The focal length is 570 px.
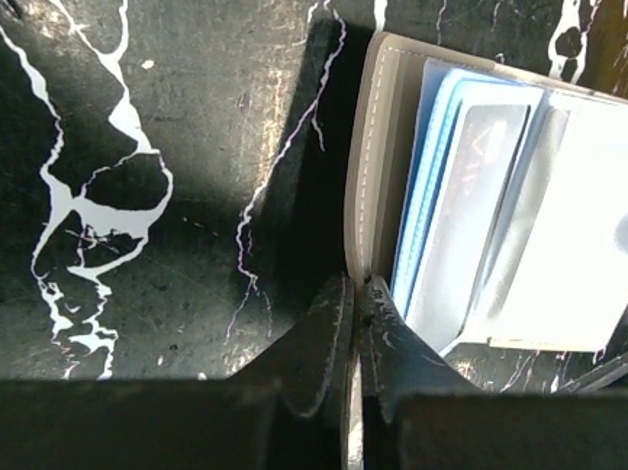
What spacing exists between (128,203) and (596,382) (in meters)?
0.32

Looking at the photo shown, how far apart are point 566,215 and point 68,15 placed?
161 mm

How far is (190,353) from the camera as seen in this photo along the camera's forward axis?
150mm

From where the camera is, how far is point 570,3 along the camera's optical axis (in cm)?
18.0

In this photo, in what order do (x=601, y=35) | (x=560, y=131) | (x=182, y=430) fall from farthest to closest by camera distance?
(x=601, y=35) > (x=560, y=131) > (x=182, y=430)

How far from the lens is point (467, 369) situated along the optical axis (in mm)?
240

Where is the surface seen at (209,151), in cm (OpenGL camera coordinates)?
(-2.3, 1.9, -12.9)

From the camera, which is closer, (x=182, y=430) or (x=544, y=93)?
(x=182, y=430)

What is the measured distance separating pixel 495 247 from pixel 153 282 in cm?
11.1

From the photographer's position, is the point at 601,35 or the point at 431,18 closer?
the point at 431,18

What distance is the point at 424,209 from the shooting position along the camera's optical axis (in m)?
0.15

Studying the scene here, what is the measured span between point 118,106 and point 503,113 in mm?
98

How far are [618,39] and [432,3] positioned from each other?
0.10 meters

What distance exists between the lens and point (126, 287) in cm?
13.1

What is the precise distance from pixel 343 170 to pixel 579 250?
10.3 centimetres

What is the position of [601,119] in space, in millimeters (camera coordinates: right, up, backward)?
(93, 37, -174)

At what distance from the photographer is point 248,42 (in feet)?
0.40

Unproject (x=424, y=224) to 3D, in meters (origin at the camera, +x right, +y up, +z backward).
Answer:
(0.029, 0.003, -0.149)

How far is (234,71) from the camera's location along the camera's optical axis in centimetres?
12.4

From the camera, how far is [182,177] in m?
0.13

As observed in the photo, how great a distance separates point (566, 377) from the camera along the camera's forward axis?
31.1 centimetres

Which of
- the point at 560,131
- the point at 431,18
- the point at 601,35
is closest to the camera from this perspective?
the point at 431,18
